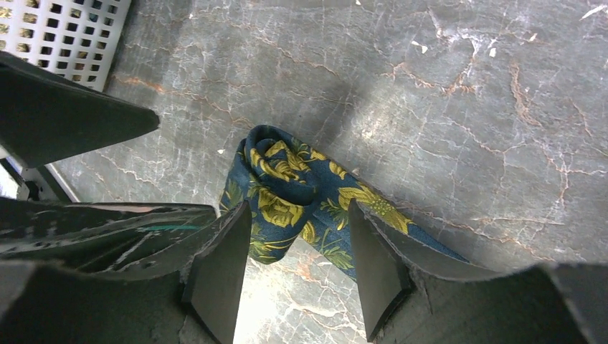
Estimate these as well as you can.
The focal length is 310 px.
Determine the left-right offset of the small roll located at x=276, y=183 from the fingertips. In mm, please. 11 mm to the left.
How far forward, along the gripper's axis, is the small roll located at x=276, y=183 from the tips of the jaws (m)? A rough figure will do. 0.01 m.
